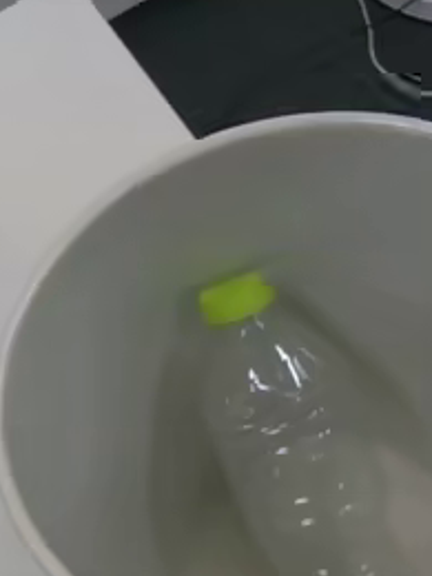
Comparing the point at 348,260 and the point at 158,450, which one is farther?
the point at 158,450

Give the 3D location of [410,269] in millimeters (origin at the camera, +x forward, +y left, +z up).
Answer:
(383, -80, 6)

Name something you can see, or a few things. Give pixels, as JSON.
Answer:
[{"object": "clear plastic bottle", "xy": [302, 486]}]

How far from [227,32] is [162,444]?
1.612 metres

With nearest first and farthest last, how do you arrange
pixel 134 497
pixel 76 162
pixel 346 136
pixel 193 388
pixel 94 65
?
pixel 346 136
pixel 134 497
pixel 193 388
pixel 76 162
pixel 94 65

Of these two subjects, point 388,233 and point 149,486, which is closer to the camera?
point 388,233

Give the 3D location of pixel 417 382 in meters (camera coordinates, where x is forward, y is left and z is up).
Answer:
(0.444, -0.098, -0.048)

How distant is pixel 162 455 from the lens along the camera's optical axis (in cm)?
43.4

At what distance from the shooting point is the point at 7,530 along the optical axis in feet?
1.707

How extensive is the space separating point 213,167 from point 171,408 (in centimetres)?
13.2

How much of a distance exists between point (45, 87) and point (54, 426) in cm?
48.0

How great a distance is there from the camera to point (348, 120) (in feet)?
1.115

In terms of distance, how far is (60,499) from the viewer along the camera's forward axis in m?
0.317

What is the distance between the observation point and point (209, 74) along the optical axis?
186.5 centimetres

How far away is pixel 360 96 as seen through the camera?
174.1 cm

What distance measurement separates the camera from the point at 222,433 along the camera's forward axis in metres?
0.380

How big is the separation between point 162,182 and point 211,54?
5.273ft

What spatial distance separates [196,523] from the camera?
0.474 metres
